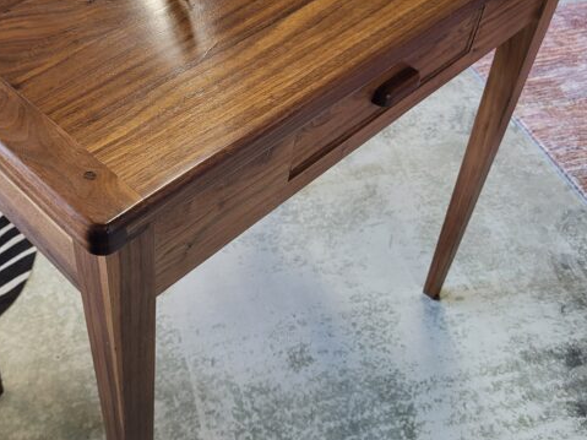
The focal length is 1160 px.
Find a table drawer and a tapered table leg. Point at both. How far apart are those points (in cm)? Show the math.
Table drawer: at (381, 93), depth ≈ 159.7 cm
Tapered table leg: at (490, 128), depth ≈ 203.3 cm
Difference in the image plane ≈ 25.4 cm
Depth difference = 203.3 - 159.7 = 43.6 cm
Straight-line distance = √(difference in the image plane² + depth difference²) = √(25.4² + 43.6²) = 50.5 cm
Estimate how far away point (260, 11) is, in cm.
155.6
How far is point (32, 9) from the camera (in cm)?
152.8
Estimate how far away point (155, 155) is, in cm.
134.5
